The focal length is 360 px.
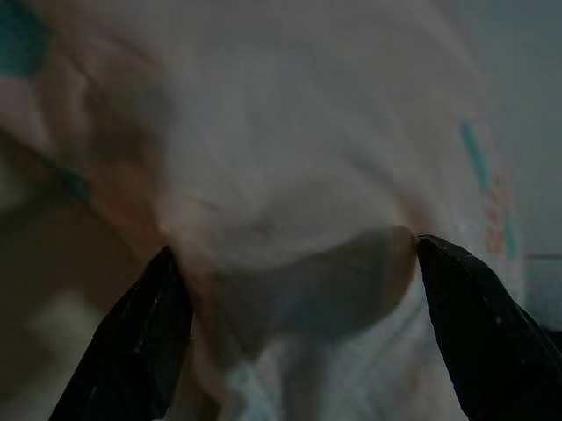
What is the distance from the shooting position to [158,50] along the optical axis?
8.5cm

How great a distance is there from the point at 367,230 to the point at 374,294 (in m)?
0.019

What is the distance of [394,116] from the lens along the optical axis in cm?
12.4

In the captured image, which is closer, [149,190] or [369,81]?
[149,190]

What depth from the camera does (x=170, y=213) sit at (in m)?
0.087

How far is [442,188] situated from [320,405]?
87mm

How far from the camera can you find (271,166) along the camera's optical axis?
0.097 metres

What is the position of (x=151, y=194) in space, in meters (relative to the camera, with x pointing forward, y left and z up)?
(0.087, 0.032, 0.004)

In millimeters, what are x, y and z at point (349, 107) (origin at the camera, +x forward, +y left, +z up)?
(112, -21, 32)

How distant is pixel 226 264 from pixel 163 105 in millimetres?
41

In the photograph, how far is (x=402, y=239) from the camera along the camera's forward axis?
11.1 centimetres

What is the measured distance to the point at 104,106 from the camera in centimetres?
8.9

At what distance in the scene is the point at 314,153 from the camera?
10.2cm

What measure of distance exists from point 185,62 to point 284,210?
44 millimetres

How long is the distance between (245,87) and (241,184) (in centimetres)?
2.5

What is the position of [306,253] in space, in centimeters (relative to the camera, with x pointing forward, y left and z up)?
(9.6, -0.6, -1.1)

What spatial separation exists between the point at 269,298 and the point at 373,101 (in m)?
0.073

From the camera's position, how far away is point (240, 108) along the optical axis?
9.3cm

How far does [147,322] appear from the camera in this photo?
0.074 m

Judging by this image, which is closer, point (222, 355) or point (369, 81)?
point (222, 355)

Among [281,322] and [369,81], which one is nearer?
[281,322]
